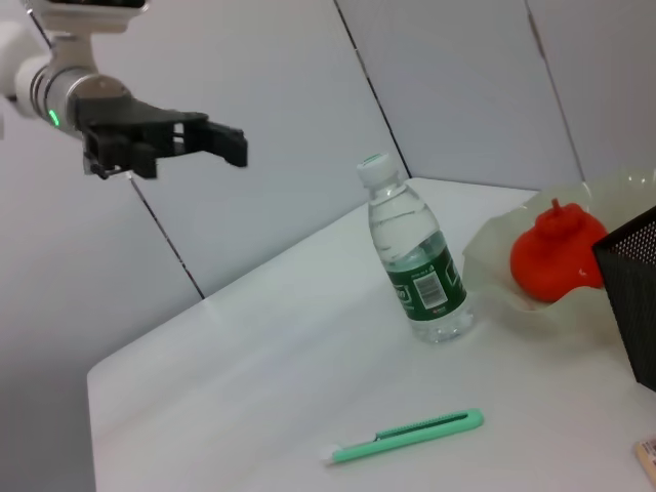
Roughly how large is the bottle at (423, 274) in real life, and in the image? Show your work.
Physical size ≈ 18.0 cm
Endpoints: (370, 157), (453, 338)
Size in pixels = sqrt((453 - 370)^2 + (338 - 157)^2) = 199 px
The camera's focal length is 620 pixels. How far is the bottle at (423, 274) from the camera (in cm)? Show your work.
Distance from the camera = focal length * physical size / size in pixels = 620 * 18.0 / 199 = 56.1 cm
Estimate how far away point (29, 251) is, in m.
0.88
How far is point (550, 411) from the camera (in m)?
0.43
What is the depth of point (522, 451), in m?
0.41
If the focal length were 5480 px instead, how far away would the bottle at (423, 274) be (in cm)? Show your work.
Distance from the camera = focal length * physical size / size in pixels = 5480 * 18.0 / 199 = 495.7 cm
